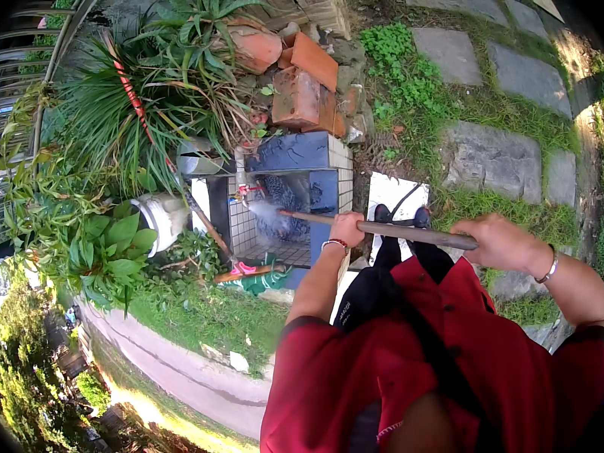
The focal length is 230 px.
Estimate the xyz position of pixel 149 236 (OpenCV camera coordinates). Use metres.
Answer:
(-0.651, 0.044, 0.839)

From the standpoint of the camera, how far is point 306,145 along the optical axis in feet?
2.279

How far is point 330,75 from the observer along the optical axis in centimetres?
73.9

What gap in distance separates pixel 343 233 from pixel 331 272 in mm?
118

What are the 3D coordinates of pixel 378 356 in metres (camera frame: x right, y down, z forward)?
(0.086, 0.145, 0.220)

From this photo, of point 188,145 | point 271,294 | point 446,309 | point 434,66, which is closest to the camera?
point 446,309

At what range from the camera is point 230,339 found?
1.801 metres

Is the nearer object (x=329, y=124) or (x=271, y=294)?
(x=329, y=124)

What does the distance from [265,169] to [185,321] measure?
197.1cm

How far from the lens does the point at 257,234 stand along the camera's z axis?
1323 mm

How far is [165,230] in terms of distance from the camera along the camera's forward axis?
36.45 inches

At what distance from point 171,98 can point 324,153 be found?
1.776 feet

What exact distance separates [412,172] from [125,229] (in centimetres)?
143.1

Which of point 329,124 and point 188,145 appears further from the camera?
point 329,124

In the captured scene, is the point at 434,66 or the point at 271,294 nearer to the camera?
the point at 434,66

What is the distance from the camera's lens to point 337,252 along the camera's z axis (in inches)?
20.09

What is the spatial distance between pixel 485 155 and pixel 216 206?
1622 millimetres

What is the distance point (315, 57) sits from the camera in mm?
660

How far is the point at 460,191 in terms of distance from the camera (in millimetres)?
1142

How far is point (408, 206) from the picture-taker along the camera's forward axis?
124.3cm

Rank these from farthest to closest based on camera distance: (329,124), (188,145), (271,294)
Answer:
1. (271,294)
2. (329,124)
3. (188,145)

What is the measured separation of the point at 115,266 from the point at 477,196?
1.869 m

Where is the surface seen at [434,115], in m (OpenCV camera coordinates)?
(0.768, -0.637, 1.065)
